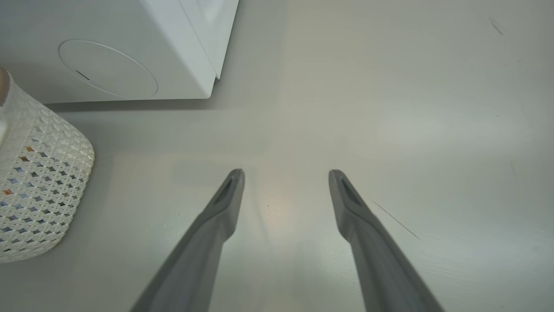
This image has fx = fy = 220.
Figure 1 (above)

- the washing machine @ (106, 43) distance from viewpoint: 0.244 m
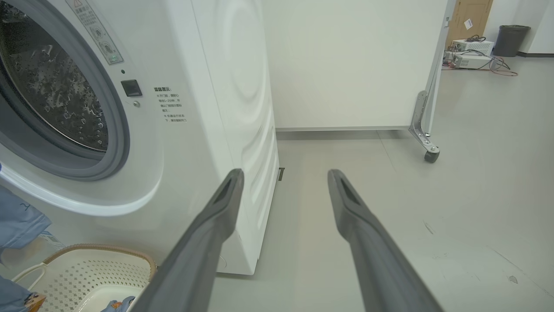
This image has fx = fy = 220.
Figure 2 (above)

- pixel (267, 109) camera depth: 0.678 m
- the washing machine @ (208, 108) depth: 0.300 m
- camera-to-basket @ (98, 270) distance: 0.504 m
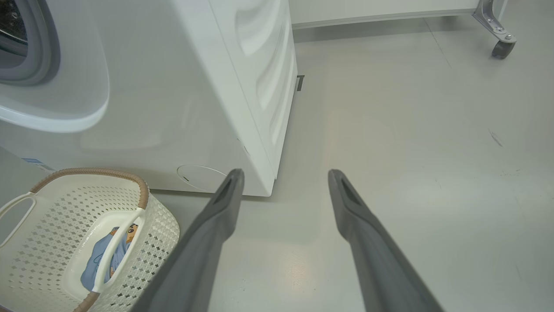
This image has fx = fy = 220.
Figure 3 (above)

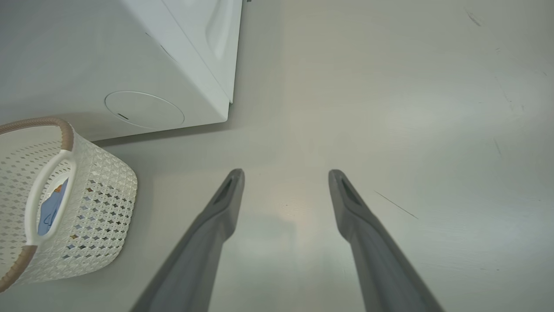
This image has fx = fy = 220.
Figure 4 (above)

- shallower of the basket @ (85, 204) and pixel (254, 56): the basket @ (85, 204)
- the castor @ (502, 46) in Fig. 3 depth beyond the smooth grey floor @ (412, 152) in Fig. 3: 0.139 m
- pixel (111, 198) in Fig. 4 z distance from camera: 0.332 m
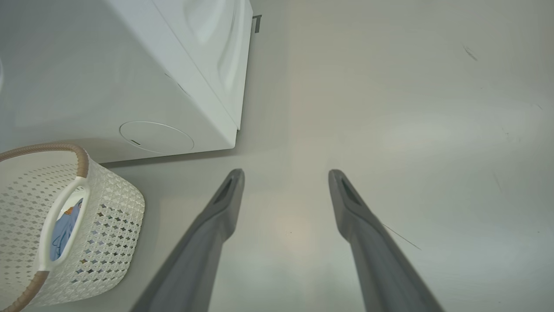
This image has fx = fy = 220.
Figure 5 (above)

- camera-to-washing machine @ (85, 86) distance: 0.262 m
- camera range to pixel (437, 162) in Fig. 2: 0.869 m
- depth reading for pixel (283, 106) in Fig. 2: 1.043 m
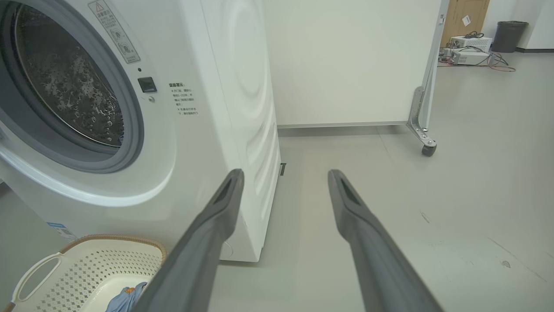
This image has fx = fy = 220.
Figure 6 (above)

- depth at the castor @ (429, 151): 0.883 m
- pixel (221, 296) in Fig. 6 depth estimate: 0.496 m
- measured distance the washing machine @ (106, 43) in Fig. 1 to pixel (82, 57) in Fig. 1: 0.055 m
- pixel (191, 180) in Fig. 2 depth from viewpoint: 0.343 m
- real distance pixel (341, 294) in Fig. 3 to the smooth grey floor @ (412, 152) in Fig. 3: 0.344 m
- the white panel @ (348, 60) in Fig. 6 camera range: 0.935 m
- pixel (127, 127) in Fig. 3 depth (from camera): 0.315 m
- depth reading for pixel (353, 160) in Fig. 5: 0.374 m
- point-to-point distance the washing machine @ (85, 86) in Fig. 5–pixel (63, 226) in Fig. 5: 0.248 m
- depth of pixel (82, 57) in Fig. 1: 0.265 m
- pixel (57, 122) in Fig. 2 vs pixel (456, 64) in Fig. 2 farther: pixel (456, 64) in Fig. 2
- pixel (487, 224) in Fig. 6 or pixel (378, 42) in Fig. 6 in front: pixel (487, 224) in Fig. 6
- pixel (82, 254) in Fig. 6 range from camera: 0.504 m
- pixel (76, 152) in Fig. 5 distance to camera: 0.302 m
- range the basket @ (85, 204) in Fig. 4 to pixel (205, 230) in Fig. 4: 0.328 m
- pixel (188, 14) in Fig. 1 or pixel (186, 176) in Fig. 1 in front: pixel (188, 14) in Fig. 1
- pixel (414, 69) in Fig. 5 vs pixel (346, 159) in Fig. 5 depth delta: 0.068 m
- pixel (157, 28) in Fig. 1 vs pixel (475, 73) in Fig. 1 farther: pixel (475, 73) in Fig. 1
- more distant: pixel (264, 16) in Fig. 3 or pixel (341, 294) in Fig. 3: pixel (264, 16) in Fig. 3
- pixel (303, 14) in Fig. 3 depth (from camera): 0.847 m
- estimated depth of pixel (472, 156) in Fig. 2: 0.881 m
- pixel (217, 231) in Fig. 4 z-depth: 0.077 m
